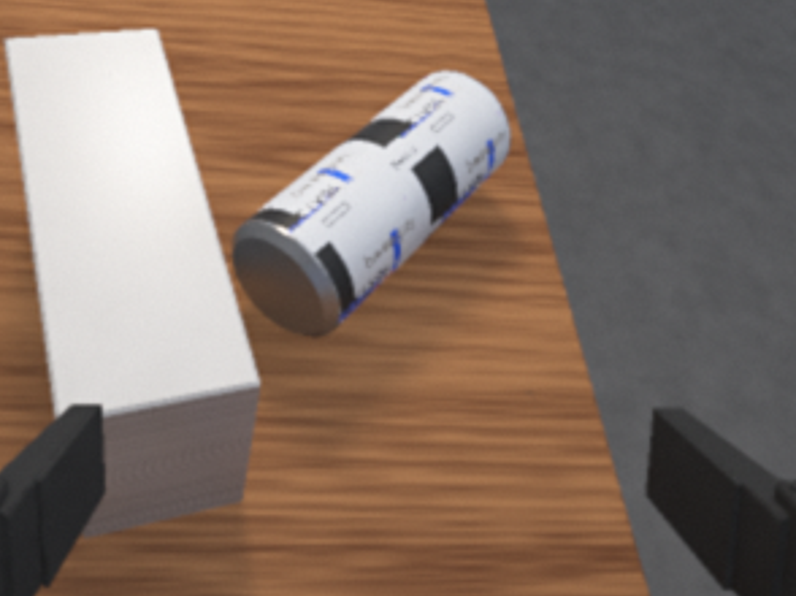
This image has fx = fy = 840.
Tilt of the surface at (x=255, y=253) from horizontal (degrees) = 89
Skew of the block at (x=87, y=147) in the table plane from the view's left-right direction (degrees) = 70
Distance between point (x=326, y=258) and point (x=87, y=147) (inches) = 3
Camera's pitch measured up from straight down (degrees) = 38
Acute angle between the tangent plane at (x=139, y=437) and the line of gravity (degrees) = 0
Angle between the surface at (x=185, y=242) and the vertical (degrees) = 90
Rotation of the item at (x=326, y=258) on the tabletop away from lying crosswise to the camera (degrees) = 54
